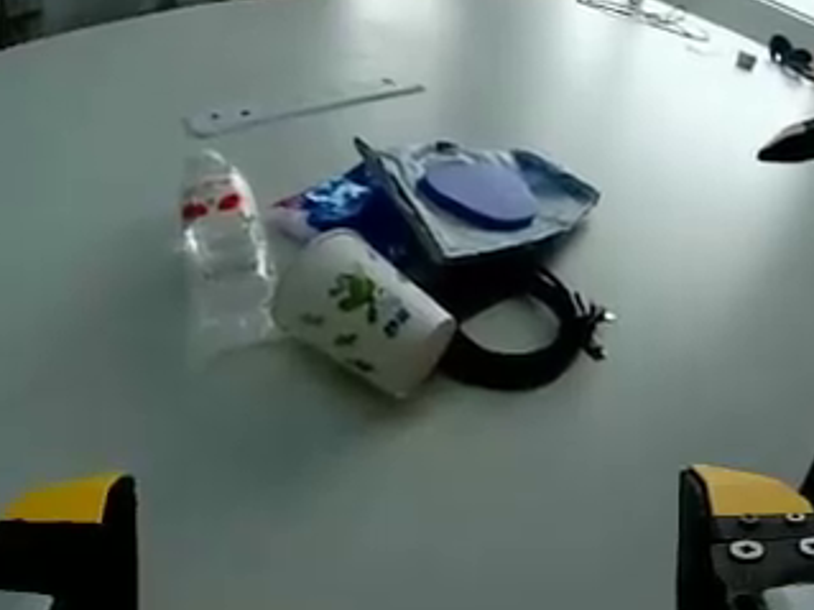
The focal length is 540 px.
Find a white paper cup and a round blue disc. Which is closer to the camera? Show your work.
White paper cup: pixel (345, 299), depth: about 27.2 cm
Round blue disc: pixel (486, 195), depth: about 40.3 cm
Compare the depths: 27.2 < 40.3
Closer: white paper cup
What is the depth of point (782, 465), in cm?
25.8
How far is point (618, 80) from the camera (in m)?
0.825
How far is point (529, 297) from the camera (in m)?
0.370
